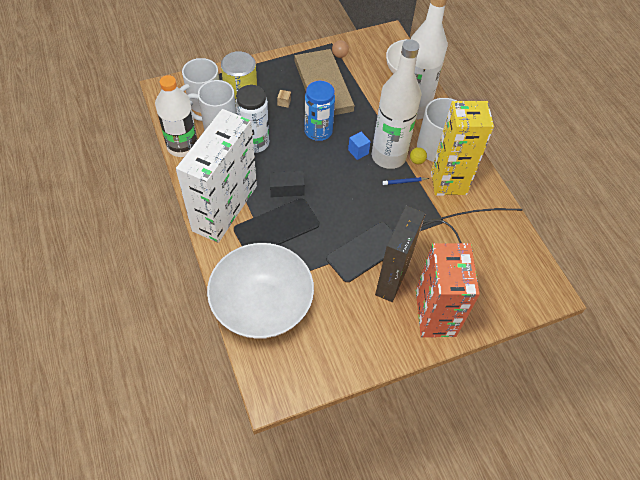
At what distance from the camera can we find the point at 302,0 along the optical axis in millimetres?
2755

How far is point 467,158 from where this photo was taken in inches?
48.00

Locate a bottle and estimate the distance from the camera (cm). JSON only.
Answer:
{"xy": [175, 118], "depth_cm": 125.0}

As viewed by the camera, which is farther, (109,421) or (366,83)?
(109,421)

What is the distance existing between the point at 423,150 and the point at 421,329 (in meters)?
0.40

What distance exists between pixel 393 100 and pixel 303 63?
369mm

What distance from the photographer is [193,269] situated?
6.703 ft

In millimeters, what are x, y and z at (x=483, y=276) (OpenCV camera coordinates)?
(315, 70, 1223)

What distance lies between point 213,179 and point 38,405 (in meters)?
1.10

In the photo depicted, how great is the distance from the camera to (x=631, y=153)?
236.3 cm

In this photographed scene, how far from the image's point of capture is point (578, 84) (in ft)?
8.35

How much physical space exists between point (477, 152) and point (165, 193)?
1295mm

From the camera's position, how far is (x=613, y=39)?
8.832ft

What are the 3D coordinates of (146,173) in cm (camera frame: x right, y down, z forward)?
(-61.2, -23.4, 223.8)

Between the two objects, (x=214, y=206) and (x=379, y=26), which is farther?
(x=379, y=26)

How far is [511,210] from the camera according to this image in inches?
51.24

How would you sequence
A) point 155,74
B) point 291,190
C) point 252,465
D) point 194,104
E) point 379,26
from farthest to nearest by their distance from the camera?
point 155,74
point 252,465
point 379,26
point 194,104
point 291,190

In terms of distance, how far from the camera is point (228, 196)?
1.19 meters
